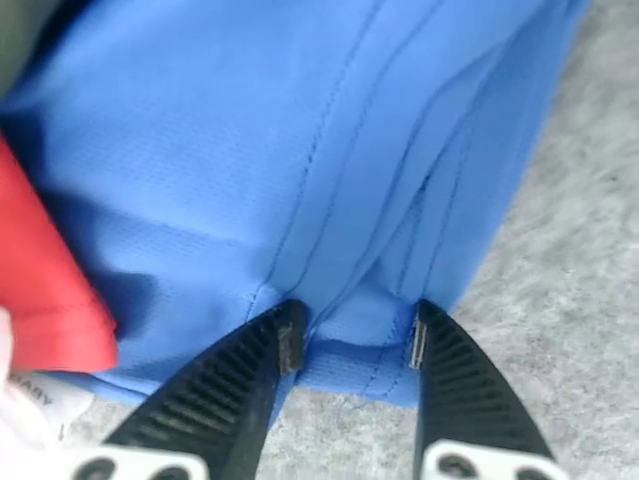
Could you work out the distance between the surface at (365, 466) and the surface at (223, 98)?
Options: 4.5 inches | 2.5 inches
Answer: 4.5 inches
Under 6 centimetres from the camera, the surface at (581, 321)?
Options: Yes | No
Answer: No
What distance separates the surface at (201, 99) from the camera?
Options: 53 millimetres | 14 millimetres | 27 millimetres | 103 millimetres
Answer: 103 millimetres
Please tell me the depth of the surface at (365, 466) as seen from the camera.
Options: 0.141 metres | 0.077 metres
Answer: 0.141 metres
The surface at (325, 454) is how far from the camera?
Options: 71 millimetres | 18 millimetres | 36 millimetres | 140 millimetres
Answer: 140 millimetres
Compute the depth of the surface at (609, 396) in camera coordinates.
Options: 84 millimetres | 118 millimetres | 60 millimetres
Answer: 118 millimetres
